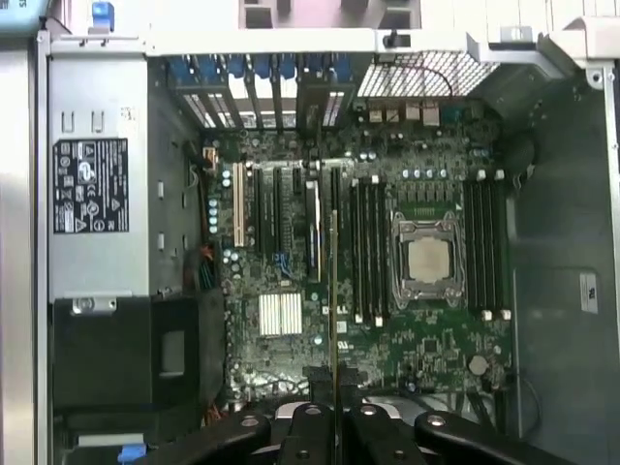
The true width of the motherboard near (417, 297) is 31.0 cm.
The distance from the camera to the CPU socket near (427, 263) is 40.4 cm.
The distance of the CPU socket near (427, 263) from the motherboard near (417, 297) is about 3.7 cm.
